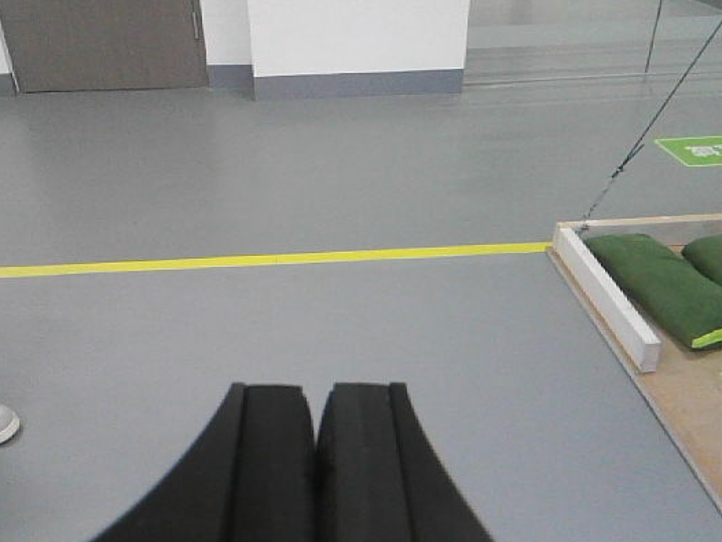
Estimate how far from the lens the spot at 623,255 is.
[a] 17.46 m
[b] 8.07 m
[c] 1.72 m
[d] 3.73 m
c
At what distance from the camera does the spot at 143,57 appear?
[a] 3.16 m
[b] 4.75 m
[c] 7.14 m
a
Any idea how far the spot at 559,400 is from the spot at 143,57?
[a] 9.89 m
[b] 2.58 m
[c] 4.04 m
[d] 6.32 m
b
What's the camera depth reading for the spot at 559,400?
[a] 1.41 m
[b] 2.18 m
a
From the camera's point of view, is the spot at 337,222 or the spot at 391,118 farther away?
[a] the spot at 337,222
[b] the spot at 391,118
b
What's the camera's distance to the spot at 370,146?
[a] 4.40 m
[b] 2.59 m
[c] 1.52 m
b
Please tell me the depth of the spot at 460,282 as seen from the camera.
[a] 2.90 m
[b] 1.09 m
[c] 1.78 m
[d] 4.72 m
c
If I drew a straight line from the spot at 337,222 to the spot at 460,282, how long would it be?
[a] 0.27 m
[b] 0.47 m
b
